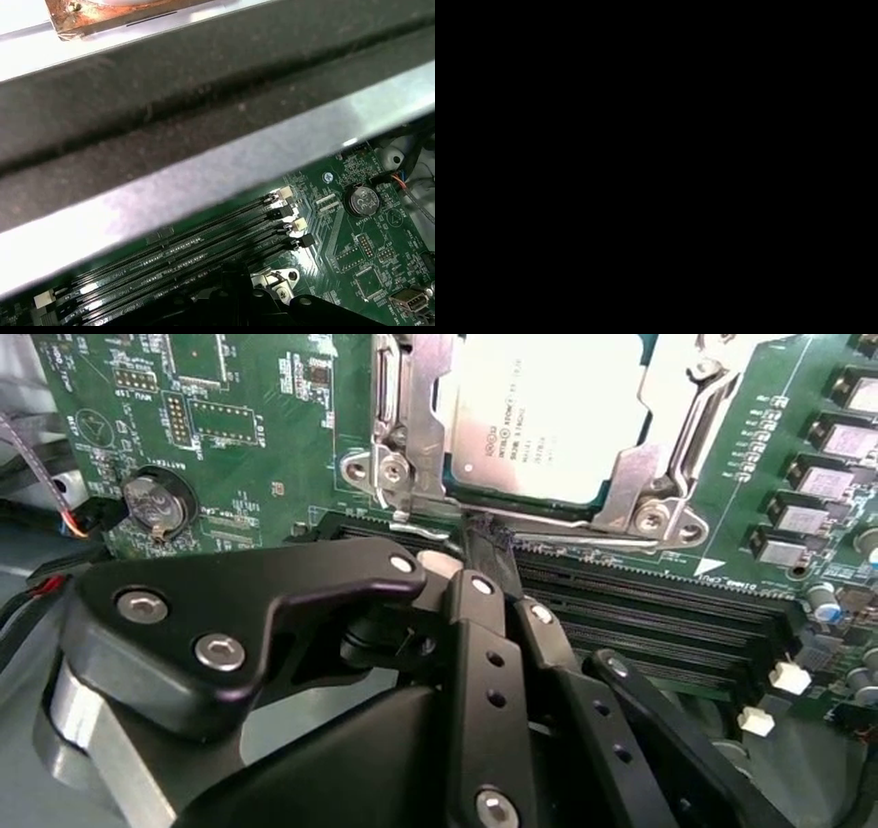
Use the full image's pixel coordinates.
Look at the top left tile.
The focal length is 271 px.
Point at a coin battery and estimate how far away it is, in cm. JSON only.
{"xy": [361, 199], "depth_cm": 18.0}
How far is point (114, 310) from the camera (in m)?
0.15
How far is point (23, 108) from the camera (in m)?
0.02
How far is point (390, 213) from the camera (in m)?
0.19
